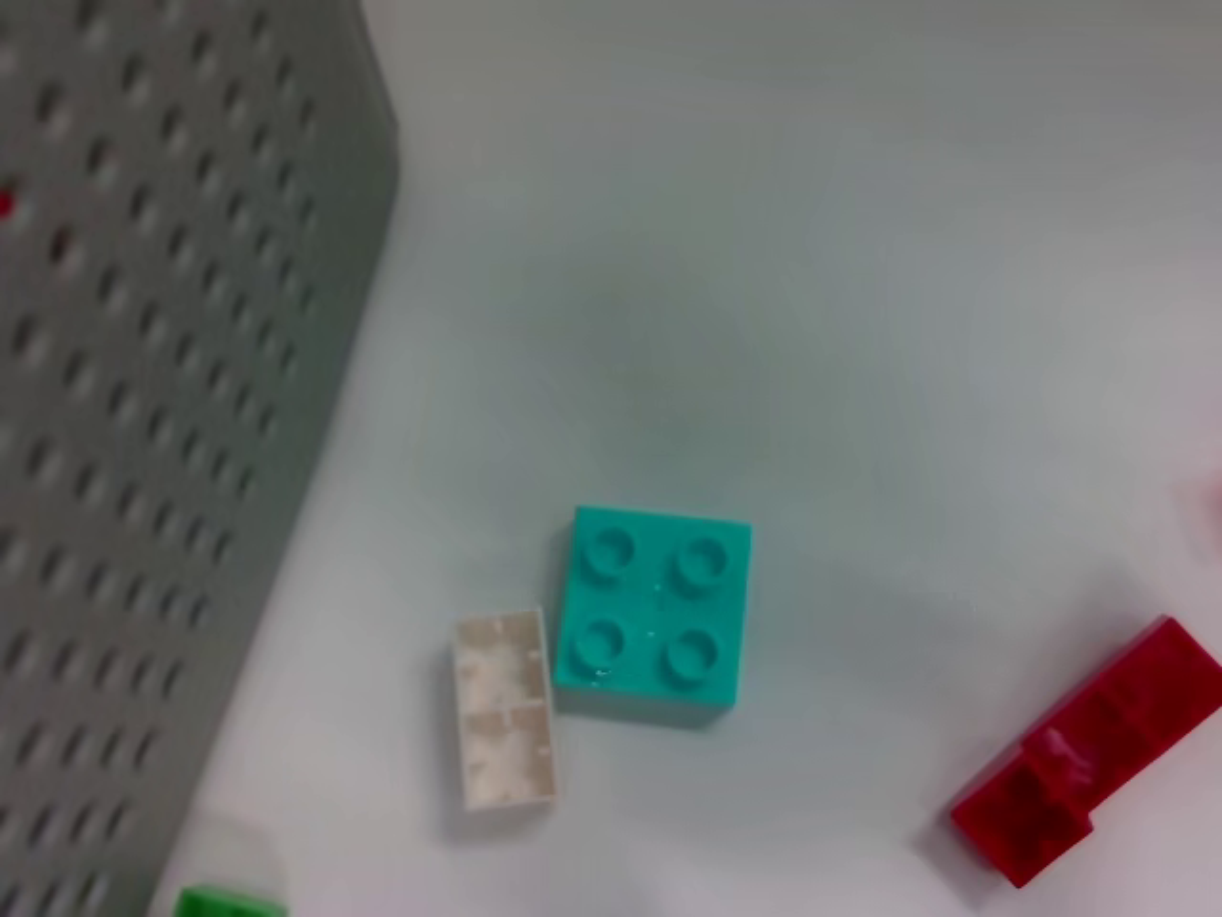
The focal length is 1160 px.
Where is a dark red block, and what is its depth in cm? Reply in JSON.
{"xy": [1098, 746], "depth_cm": 18.8}
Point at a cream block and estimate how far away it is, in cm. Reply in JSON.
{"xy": [506, 711], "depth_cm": 19.5}
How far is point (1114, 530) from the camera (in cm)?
20.6
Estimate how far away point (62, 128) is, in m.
0.116
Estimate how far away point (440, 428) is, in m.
0.216
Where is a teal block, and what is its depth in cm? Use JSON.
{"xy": [653, 610], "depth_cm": 19.8}
